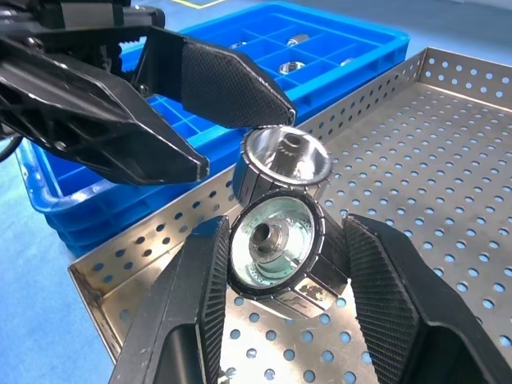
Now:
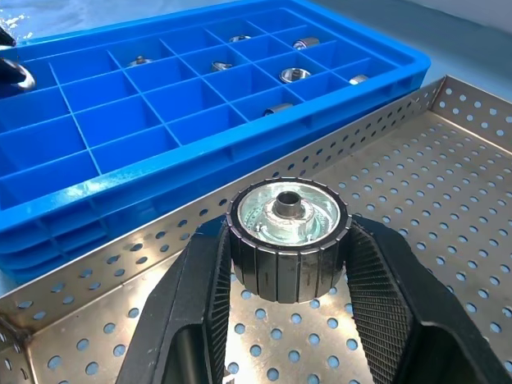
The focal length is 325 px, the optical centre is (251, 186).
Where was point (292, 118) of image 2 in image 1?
[293, 98]
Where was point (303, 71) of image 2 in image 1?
[298, 64]
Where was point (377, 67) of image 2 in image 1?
[363, 49]
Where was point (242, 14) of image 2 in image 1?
[237, 24]
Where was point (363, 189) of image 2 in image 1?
[364, 153]
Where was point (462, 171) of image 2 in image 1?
[452, 127]
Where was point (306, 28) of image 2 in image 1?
[296, 27]
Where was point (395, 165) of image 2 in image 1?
[391, 130]
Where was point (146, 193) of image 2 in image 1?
hidden
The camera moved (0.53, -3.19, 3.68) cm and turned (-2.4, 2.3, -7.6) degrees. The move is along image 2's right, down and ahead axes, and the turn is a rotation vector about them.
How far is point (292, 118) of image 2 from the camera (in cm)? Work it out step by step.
Match in image 1: (293, 98)
Lens distortion: small
Corrected for the turn = (293, 98) rotated by (2.4, -2.3, 7.6) degrees = (292, 89)
Disparity in y = 89 − 118 = -29 px
Pixels from centre = 89 − 186 = -97 px
Depth = (focal length × move down − pixels from centre × move ahead) ÷ disparity = (325 × (-3.19) − (-97) × 3.68) ÷ (-29) = (-1036.75 − (-356.96)) ÷ (-29) = -679.79 ÷ (-29) = 23.4 cm
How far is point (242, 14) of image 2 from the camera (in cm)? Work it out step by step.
Match in image 1: (237, 24)
Lens distortion: small
Corrected for the turn = (237, 24) rotated by (2.4, -2.3, 7.6) degrees = (246, 5)
Disparity in y = 5 − 14 = -9 px, too small to triangulate
Depth by eye ≈ 40.3 cm
